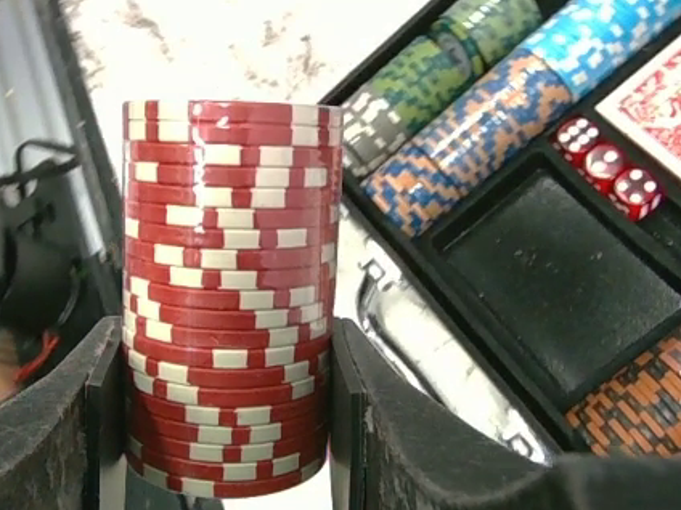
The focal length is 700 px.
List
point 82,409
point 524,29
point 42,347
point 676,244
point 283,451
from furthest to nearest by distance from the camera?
point 42,347 > point 524,29 > point 676,244 > point 283,451 > point 82,409

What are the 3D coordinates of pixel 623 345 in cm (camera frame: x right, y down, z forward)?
(12.4, 4.0, 32.5)

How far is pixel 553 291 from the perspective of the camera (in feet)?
1.122

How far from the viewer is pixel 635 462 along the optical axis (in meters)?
0.036

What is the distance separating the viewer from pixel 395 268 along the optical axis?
0.342 m

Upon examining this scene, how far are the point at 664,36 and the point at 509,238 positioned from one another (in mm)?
116

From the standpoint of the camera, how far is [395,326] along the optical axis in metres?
0.370

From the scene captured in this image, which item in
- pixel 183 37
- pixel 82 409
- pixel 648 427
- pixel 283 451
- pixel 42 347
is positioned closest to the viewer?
pixel 82 409

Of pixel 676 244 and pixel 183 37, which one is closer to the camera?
pixel 676 244

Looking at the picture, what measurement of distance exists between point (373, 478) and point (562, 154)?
282 millimetres

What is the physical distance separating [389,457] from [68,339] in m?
0.402

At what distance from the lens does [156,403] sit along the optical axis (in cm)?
11.6

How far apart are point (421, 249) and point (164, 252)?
247 millimetres

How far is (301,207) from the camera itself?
114 mm

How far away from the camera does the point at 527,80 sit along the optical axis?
33.3 cm

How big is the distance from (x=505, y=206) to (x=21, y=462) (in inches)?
12.38

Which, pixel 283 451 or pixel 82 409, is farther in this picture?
pixel 283 451

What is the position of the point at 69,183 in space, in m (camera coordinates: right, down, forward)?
(-0.192, -0.051, 0.475)

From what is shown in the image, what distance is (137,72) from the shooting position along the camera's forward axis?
1.601 feet

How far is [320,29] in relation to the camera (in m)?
0.441

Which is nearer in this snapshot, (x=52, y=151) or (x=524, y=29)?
(x=524, y=29)

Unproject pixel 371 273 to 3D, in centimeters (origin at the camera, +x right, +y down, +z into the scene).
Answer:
(1.4, 0.9, 35.0)

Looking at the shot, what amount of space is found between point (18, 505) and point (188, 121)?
0.199ft
